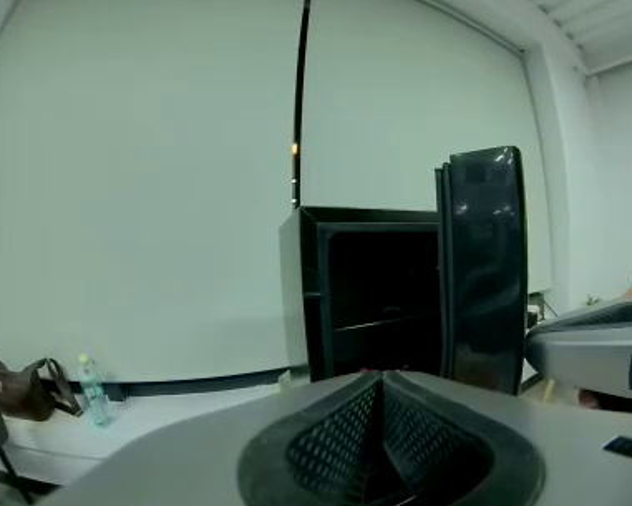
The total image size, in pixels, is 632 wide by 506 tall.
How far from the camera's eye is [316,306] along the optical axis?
304 millimetres

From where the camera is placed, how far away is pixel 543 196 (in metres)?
1.26

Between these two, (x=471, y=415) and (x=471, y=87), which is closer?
(x=471, y=415)

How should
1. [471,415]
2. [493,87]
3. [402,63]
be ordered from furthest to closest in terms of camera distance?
[493,87], [402,63], [471,415]

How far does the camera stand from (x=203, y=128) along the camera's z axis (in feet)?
2.85

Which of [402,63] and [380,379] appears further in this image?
[402,63]

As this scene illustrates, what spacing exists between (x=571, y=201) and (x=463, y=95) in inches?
41.56

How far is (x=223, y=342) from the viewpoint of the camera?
89.2 cm

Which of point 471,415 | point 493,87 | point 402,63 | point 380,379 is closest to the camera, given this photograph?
point 471,415

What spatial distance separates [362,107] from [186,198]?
81.4cm

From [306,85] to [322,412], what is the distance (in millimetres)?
1172

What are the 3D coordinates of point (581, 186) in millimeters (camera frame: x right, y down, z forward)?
(1909, -510, 1159)

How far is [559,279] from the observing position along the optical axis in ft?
3.90

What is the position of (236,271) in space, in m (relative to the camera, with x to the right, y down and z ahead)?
(-0.286, 0.065, 0.909)

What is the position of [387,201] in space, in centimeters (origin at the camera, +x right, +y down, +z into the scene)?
(30.9, -23.0, 105.8)

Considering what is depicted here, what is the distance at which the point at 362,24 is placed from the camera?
995mm

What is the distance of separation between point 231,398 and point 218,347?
22.2 cm

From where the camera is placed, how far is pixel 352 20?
0.98m

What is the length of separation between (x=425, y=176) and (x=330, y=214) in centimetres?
98.3

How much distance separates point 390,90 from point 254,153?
2.351 ft

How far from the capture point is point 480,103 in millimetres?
1162

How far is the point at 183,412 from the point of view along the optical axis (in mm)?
809

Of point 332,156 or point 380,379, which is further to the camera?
point 332,156
